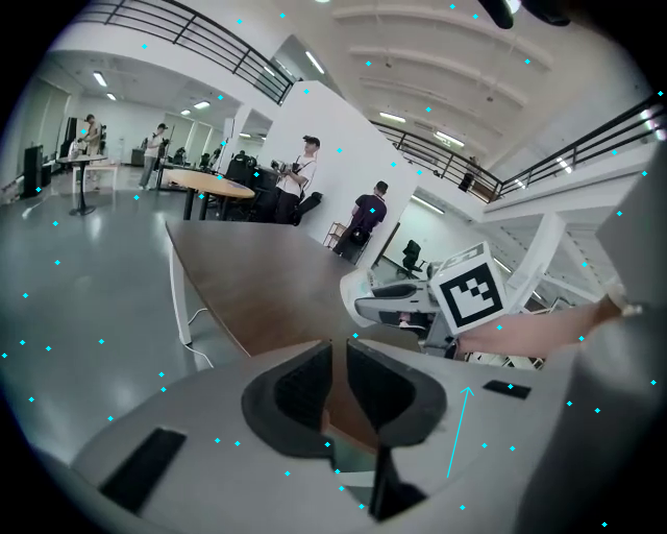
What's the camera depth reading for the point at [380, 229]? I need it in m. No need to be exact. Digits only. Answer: 2.8
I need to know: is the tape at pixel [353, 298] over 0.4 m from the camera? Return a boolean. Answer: False
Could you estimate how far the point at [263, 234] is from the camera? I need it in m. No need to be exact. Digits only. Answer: 0.8
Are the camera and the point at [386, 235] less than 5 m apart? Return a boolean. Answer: True
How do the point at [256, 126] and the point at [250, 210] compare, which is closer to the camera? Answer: point at [250, 210]
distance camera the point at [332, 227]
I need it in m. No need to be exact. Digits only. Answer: 2.8
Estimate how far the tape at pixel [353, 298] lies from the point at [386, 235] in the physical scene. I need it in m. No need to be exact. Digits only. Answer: 2.8
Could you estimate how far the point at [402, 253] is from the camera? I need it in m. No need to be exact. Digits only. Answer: 5.1
